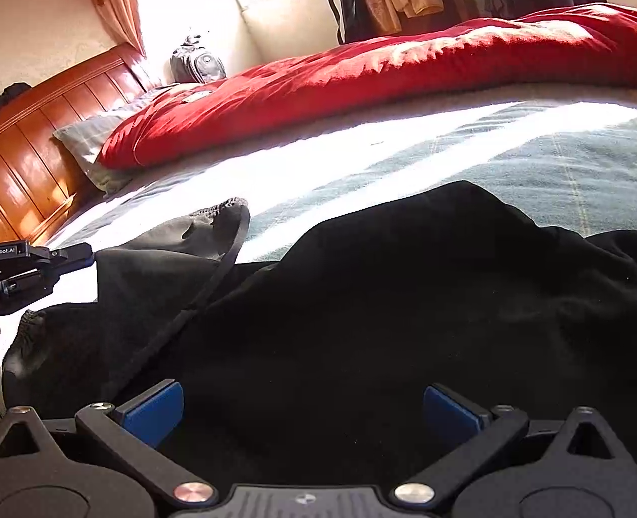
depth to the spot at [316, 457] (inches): 6.9
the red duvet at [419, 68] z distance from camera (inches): 24.3
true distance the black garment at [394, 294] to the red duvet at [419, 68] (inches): 21.6
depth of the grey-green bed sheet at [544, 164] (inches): 13.3
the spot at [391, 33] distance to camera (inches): 60.5
